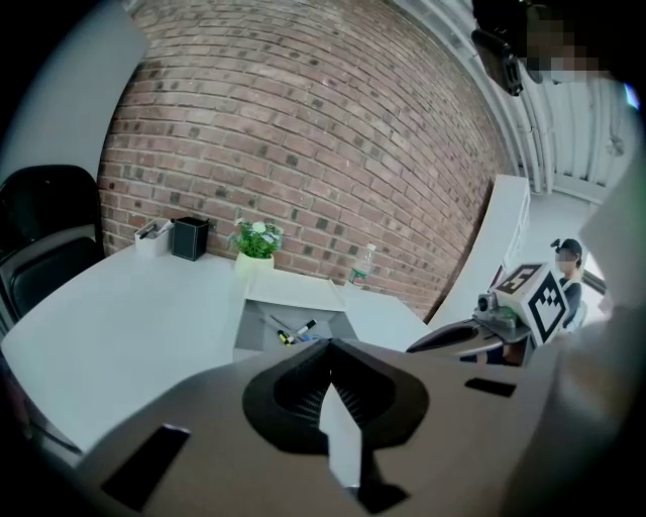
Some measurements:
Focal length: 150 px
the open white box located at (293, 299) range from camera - 0.33 metres
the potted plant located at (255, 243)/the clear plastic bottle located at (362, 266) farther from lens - the clear plastic bottle
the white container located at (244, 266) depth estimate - 0.43 metres
